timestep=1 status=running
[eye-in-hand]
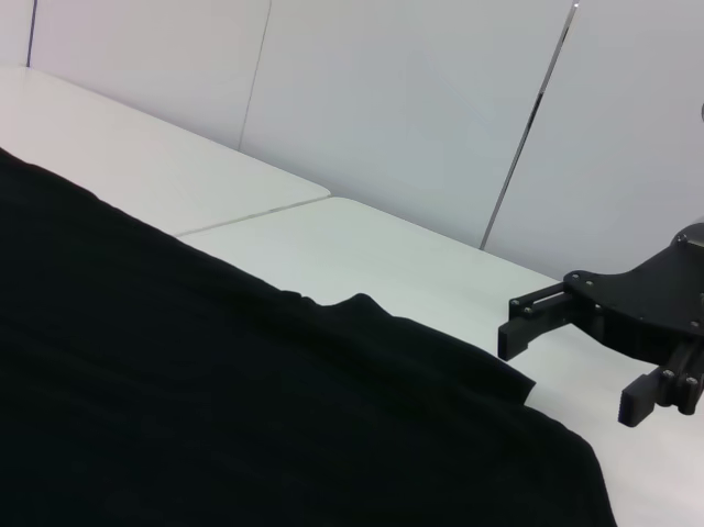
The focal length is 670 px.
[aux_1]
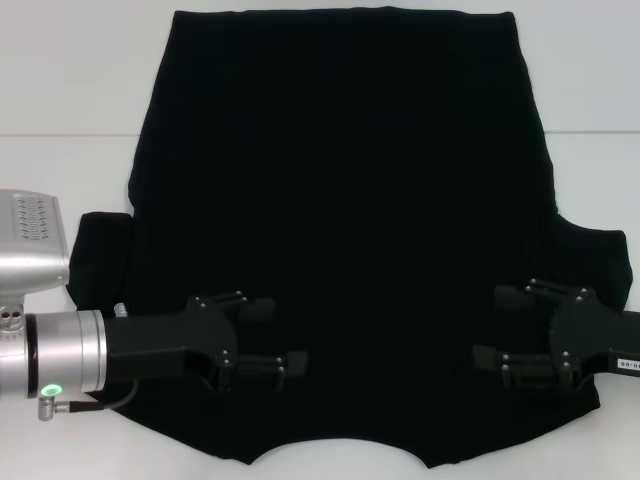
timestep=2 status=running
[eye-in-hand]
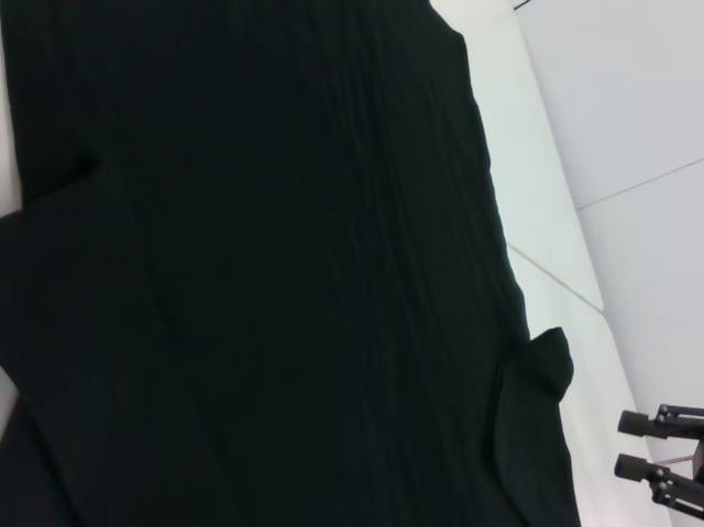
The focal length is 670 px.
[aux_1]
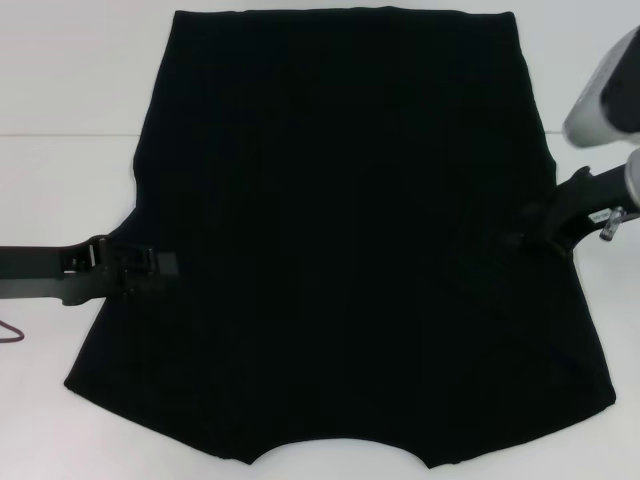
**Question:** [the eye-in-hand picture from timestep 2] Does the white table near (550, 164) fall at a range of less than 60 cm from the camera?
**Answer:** no

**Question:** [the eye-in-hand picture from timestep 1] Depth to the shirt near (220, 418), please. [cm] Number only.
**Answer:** 36.0

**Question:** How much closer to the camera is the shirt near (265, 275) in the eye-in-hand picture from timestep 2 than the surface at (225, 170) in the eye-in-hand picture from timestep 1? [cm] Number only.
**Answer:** 48.6

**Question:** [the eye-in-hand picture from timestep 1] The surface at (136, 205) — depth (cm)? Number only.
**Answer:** 62.4

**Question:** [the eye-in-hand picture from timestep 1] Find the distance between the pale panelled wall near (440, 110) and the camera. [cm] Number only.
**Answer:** 80.8

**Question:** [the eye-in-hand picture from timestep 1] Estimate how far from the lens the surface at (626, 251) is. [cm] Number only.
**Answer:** 76.5

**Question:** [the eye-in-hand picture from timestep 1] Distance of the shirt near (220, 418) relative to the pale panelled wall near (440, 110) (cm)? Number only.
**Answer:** 55.4

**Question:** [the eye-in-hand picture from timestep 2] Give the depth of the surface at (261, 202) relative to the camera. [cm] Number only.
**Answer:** 34.8

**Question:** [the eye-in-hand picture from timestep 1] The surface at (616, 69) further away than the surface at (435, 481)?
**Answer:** yes

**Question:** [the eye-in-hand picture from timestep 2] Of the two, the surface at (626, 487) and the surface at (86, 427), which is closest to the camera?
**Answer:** surface at (86, 427)

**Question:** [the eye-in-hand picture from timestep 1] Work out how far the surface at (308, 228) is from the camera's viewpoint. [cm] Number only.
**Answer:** 71.2

